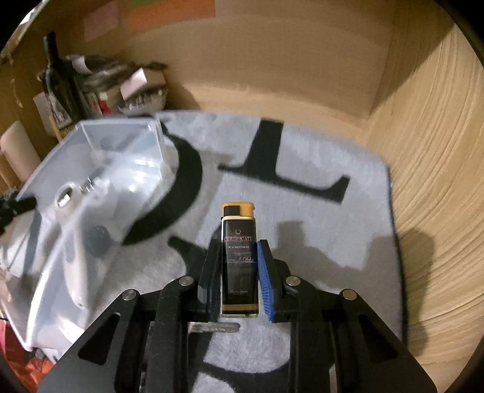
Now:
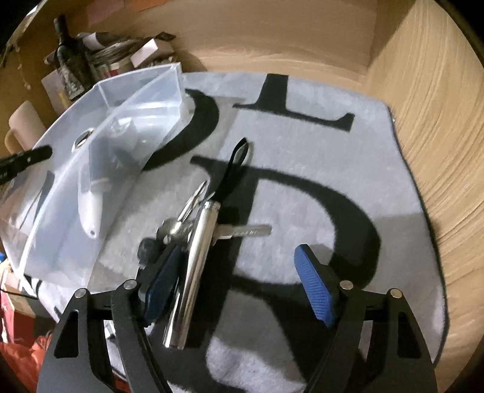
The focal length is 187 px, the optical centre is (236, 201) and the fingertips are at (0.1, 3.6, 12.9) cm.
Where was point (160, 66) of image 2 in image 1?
[138, 118]
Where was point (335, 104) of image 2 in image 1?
[330, 163]
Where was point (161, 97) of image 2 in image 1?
[141, 156]
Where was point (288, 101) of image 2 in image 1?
[279, 161]
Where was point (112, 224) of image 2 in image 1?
[96, 296]
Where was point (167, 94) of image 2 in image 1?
[147, 153]
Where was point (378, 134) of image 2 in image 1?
[372, 202]
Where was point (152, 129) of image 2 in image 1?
[132, 192]
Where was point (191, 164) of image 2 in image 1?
[169, 247]
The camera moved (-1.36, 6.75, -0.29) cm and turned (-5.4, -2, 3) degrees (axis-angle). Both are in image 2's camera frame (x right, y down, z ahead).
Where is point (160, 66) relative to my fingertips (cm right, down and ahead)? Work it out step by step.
Match in image 1: (138, 118)
Lens distortion: too large to triangulate
Estimated depth: about 17.3 cm
Right of the camera: about -9.5 cm
Down from the camera: about -16.7 cm
Offset = (right, down, depth) - fingertips = (-9.5, -16.7, 17.3) - (0.1, 3.6, 12.9) = (-9.6, -20.3, 4.4) cm
Between the fingers? no
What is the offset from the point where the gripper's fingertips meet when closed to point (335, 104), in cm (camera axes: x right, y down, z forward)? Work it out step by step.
Match in image 1: (330, 163)
Lens distortion: too large to triangulate
Estimated depth: about 23.2 cm
Right of the camera: about 15.2 cm
Down from the camera: about -15.0 cm
Offset = (right, down, depth) - fingertips = (15.2, -15.0, 23.2) - (0.1, 3.6, 12.9) = (15.1, -18.6, 10.3) cm
Between the fingers? no
